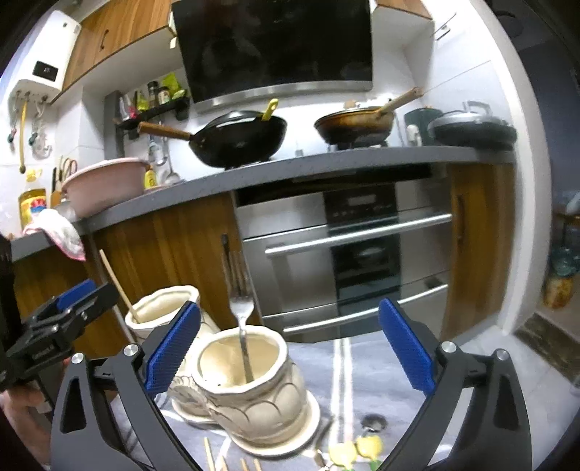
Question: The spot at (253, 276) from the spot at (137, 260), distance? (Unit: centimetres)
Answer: Straight line: 32.7 centimetres.

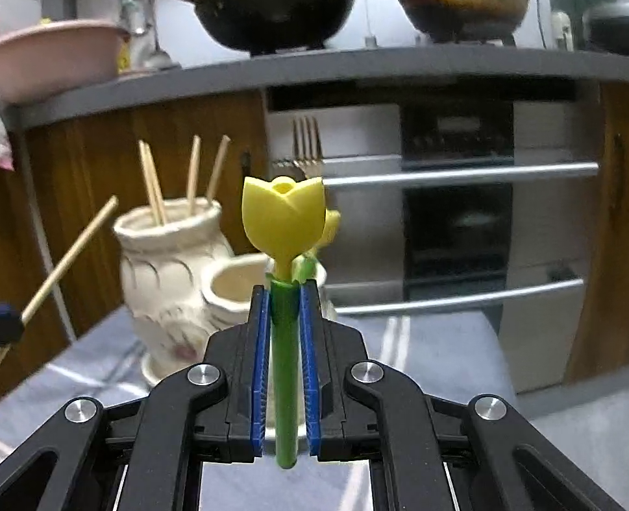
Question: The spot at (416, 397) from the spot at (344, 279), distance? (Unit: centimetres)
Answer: Straight line: 59.2 centimetres.

